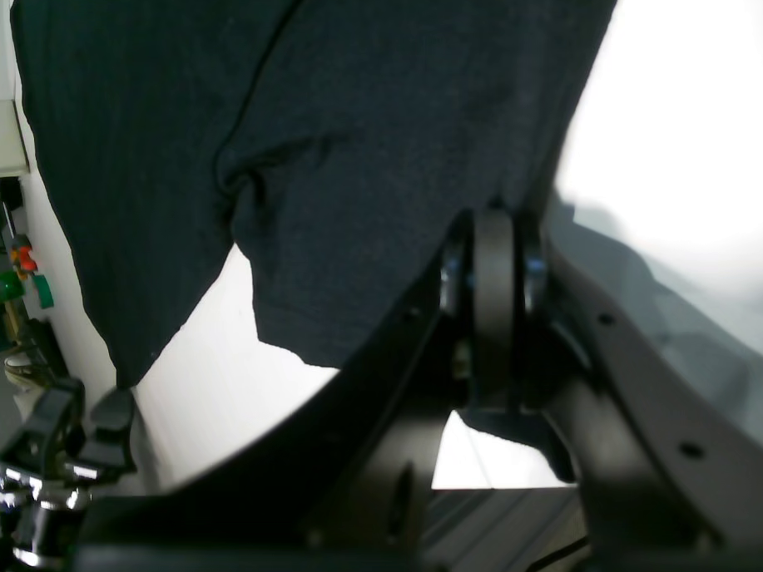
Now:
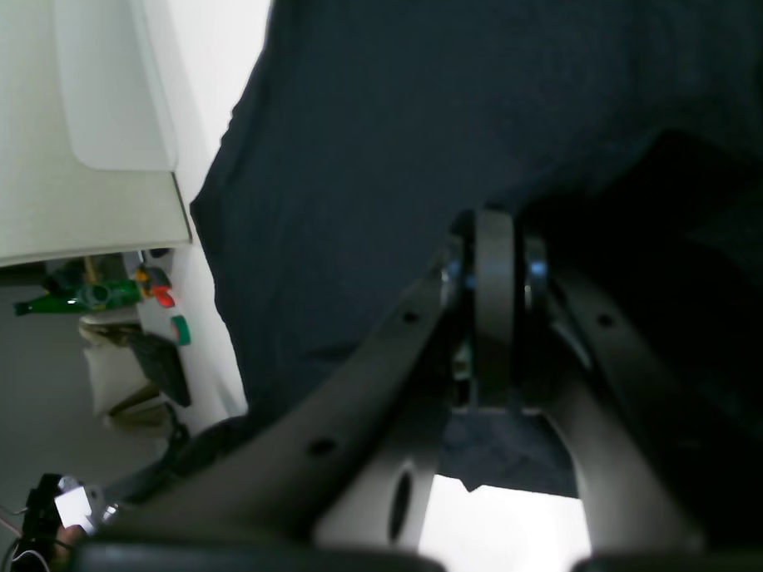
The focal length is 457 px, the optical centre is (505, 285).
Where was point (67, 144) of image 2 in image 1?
out of view
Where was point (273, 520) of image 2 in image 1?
on the gripper
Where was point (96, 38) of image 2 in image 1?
out of view
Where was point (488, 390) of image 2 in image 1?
on the gripper
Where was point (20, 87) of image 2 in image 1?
out of view
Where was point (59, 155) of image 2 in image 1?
out of view
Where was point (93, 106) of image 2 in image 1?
out of view
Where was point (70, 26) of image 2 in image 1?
out of view
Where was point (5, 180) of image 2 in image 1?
out of view
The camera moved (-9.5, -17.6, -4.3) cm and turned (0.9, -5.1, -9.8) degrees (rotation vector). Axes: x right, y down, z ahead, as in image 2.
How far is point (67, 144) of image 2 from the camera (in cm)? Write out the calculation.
Match in image 1: out of view, so can't triangulate
Depth by eye ≈ 53.9 cm
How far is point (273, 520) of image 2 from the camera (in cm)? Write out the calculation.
Match in image 1: it moves with the camera, so can't triangulate
Depth by eye ≈ 4.8 cm
